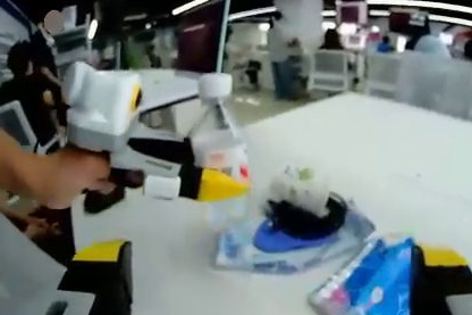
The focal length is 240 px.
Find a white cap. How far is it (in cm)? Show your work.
Position in the image: (215, 85)
Endpoints: (199, 86), (232, 86)
Span in the image = 232 - 199 = 33 px
True span ≈ 3.1 cm
Depth = focal length · true span / span in the image = 240 · 3.1 / 33 = 22.5 cm
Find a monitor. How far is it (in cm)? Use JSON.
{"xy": [202, 25], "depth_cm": 65.3}
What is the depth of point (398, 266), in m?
0.221
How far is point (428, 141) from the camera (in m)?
0.584
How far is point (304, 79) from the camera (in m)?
3.692
